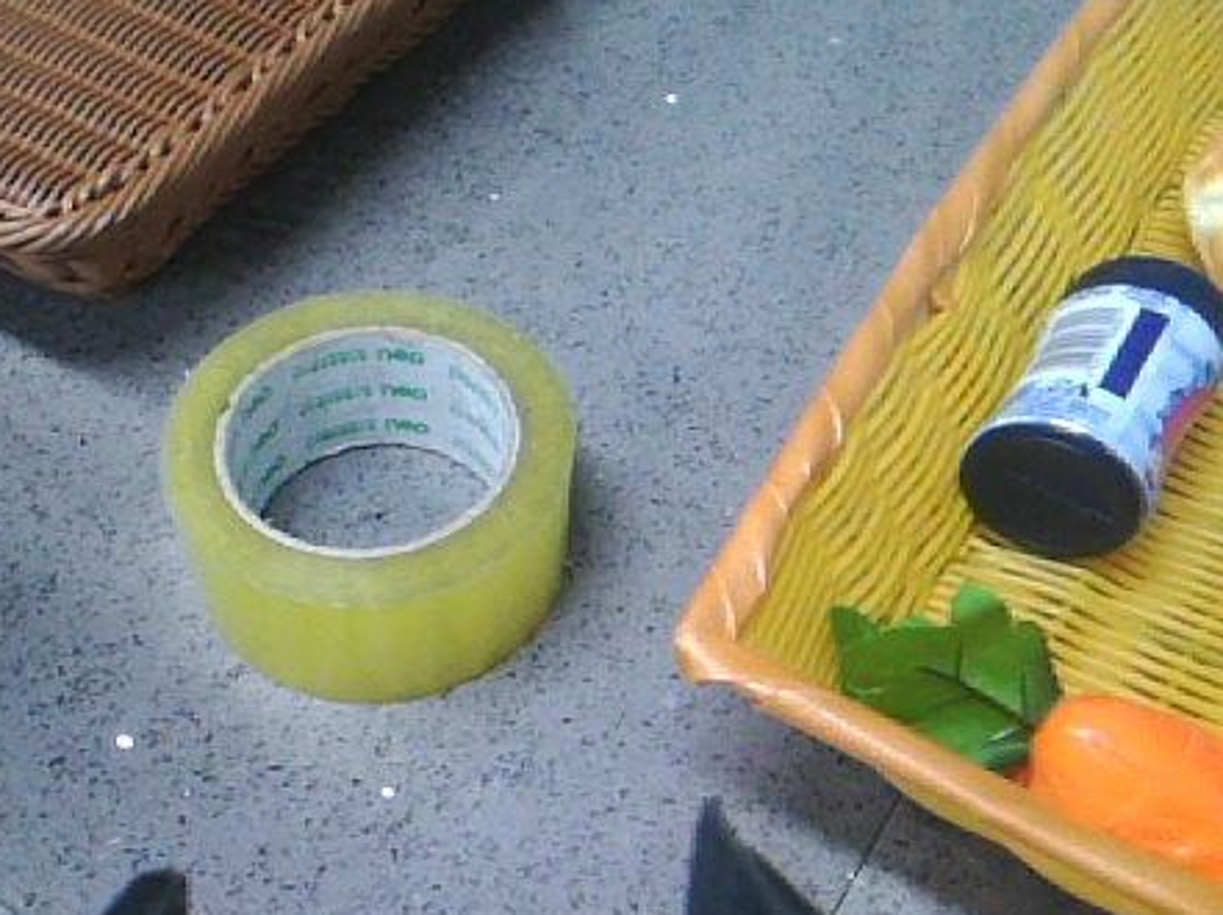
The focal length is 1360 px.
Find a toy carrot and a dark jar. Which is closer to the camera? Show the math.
Toy carrot: pixel (1177, 786), depth ≈ 29.4 cm
Dark jar: pixel (1094, 414), depth ≈ 34.3 cm
Depths: 29.4 < 34.3
Closer: toy carrot
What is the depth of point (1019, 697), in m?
0.315
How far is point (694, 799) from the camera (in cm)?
35.0
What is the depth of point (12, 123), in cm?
50.3
